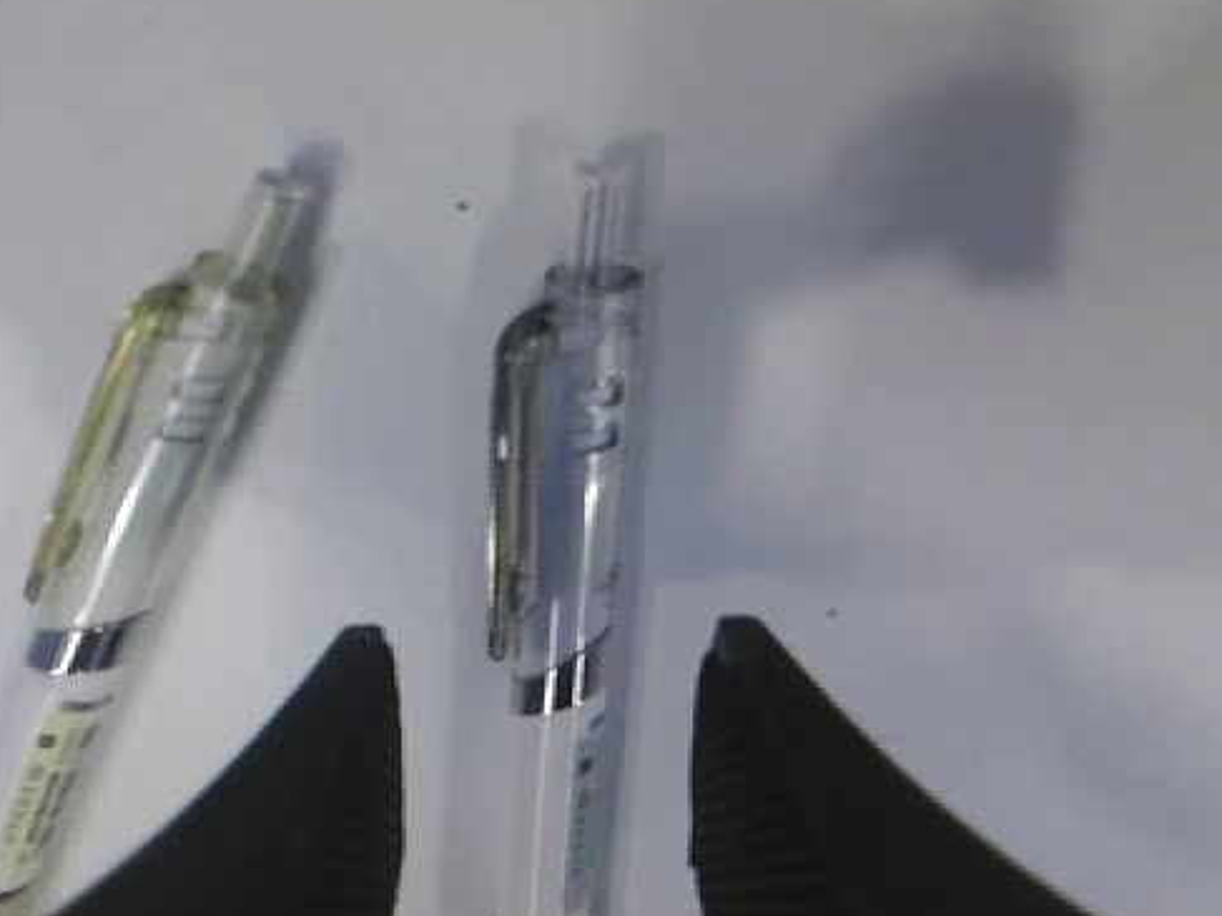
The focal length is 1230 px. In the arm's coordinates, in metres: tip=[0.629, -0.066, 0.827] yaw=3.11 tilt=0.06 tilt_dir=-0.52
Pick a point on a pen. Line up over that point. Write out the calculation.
Pen: at (563, 395)
Where the gripper would land: (542, 556)
Gap right in the image ≈ 0.002 m
Gap up in the image ≈ 0.019 m
Image right, in the arm's axes = (cos(yaw), sin(yaw)) = (cos(3.11), sin(3.11)) = (-1.000, 0.032)
Image up, in the arm's axes = (-sin(yaw), cos(yaw)) = (-0.032, -1.000)
Move = gap right * image right + gap up * image up = 0.002 * (-1.000, 0.032) + 0.019 * (-0.032, -1.000) = (-0.003, -0.019) m
Goal = tip + move = (0.629, -0.066) + (-0.003, -0.019) = (0.626, -0.085) m
Distance to move = sqrt((-0.003)^2 + (-0.019)^2) = 0.019 m
Lined up before moving (within 0.02 m)? 0.019 < 0.02, so yes
